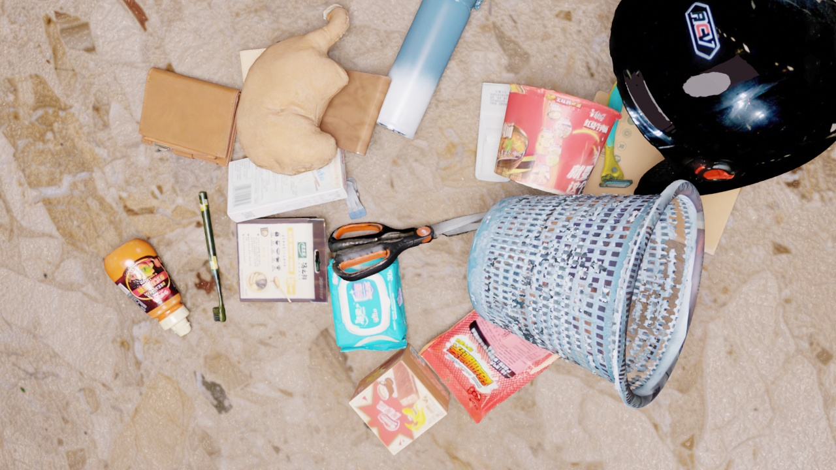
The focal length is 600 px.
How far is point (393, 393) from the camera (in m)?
0.763
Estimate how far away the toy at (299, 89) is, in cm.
74.4
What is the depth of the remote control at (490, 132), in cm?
77.4
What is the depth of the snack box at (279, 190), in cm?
78.5
